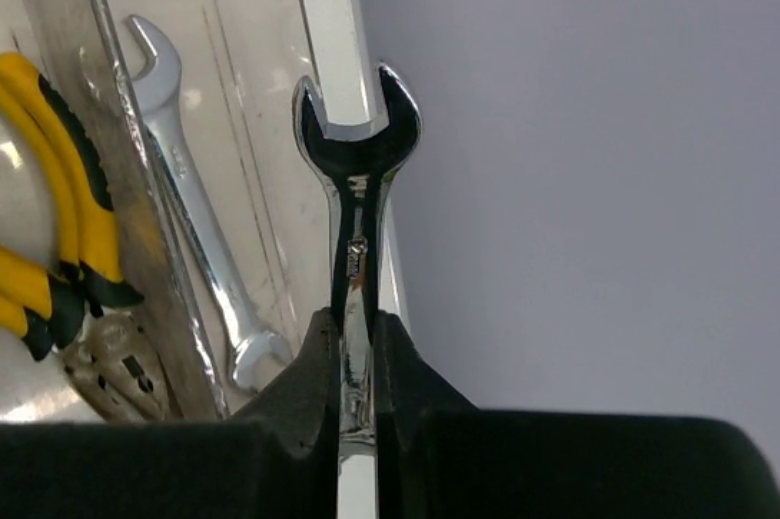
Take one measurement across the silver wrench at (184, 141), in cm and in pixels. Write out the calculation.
True size ≈ 16.7 cm
Opposite edges: (142, 18), (259, 358)
Size in pixels = √((259 − 142)² + (358 − 18)²) = 360 px
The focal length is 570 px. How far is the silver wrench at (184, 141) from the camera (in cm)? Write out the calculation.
Distance from the camera = focal length × true size / size in pixels = 570 × 16.7 / 360 = 26.4 cm
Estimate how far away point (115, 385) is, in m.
0.22
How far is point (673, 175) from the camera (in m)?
0.28
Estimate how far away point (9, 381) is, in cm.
20.9
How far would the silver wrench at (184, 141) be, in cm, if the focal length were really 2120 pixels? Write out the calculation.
Distance from the camera = focal length × true size / size in pixels = 2120 × 16.7 / 360 = 98.3 cm
